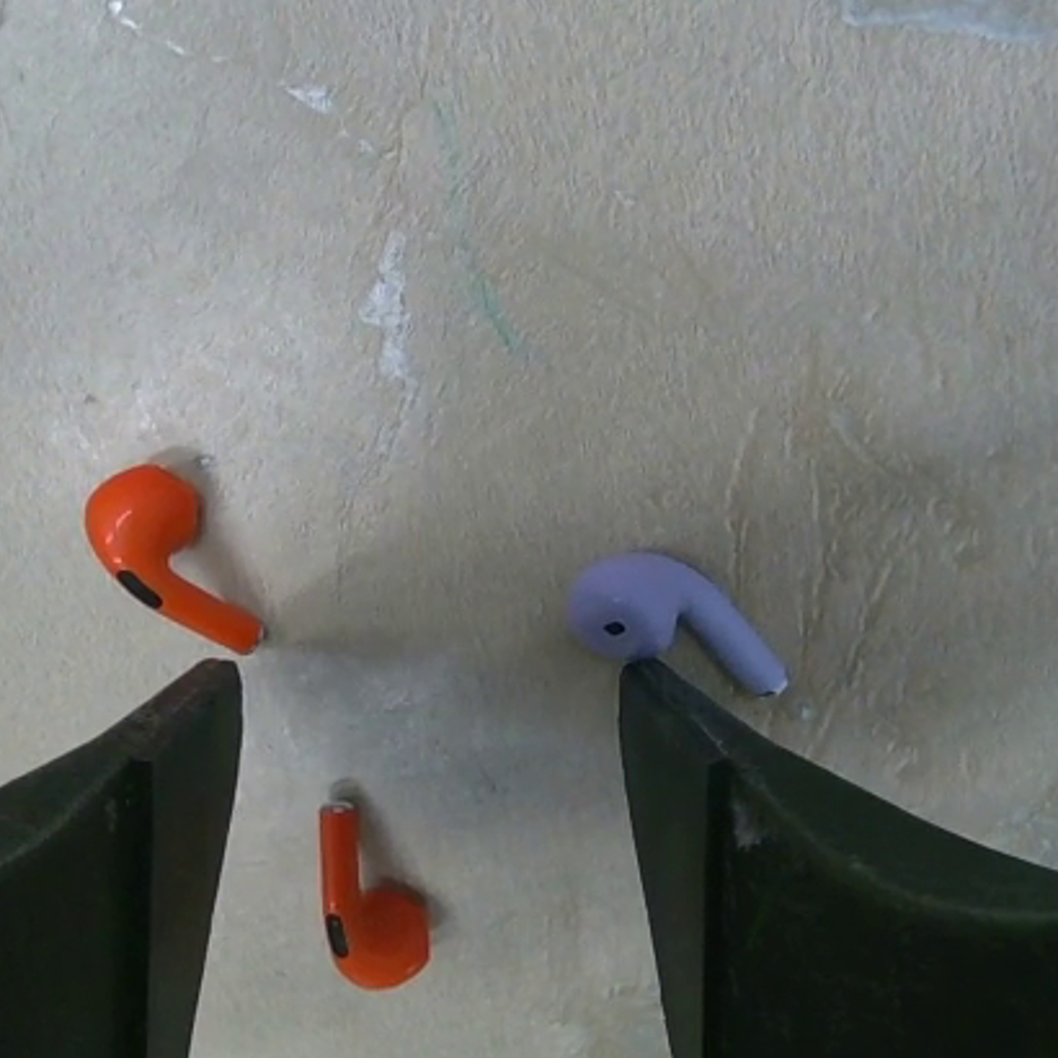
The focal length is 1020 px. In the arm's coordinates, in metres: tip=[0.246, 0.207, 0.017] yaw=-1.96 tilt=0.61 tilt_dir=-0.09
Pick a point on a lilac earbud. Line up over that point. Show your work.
Lilac earbud: pixel (630, 599)
Going straight down, the gripper lands at: (440, 663)
Gap right in the image ~ 0.028 m
Gap up in the image ~ 0.014 m
Image right, in the arm's axes = (cos(yaw), sin(yaw)) = (cos(-1.96), sin(-1.96)) = (-0.379, -0.925)
Image up, in the arm's axes = (-sin(yaw), cos(yaw)) = (0.925, -0.379)
Move = gap right * image right + gap up * image up = 0.028 * (-0.379, -0.925) + 0.014 * (0.925, -0.379) = (0.002, -0.031) m
Target = tip + move = (0.246, 0.207) + (0.002, -0.031) = (0.248, 0.176) m
Distance to move = sqrt(0.002**2 + (-0.031)**2) = 0.031 m
Already lined up (within 0.02 m)? 0.031 >= 0.02, so no
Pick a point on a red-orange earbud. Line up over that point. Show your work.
Red-orange earbud: pixel (148, 509)
Going straight down, the gripper lands at: (440, 663)
Gap right in the image ~ -0.041 m
Gap up in the image ~ 0.025 m
Image right, in the arm's axes = (cos(yaw), sin(yaw)) = (cos(-1.96), sin(-1.96)) = (-0.379, -0.925)
Image up, in the arm's axes = (-sin(yaw), cos(yaw)) = (0.925, -0.379)
Move = gap right * image right + gap up * image up = -0.041 * (-0.379, -0.925) + 0.025 * (0.925, -0.379) = (0.039, 0.028) m
Target = tip + move = (0.246, 0.207) + (0.039, 0.028) = (0.285, 0.235) m
Distance to move = sqrt(0.039**2 + 0.028**2) = 0.048 m
Already lined up (within 0.02 m)? 0.048 >= 0.02, so no
